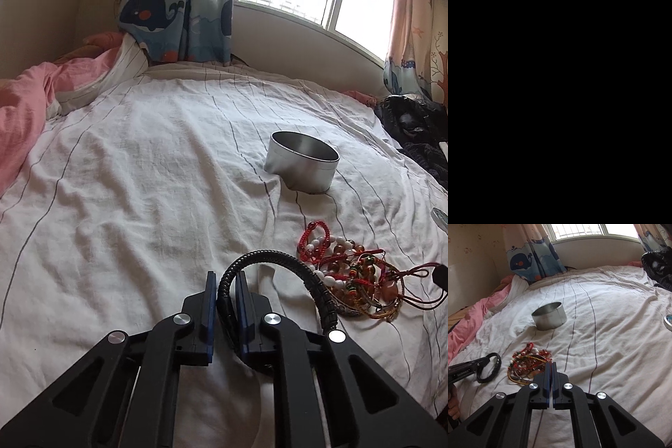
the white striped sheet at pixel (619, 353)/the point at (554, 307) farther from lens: point at (554, 307)
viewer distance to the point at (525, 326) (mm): 325
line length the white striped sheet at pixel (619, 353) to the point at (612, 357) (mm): 17
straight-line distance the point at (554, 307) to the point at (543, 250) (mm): 898
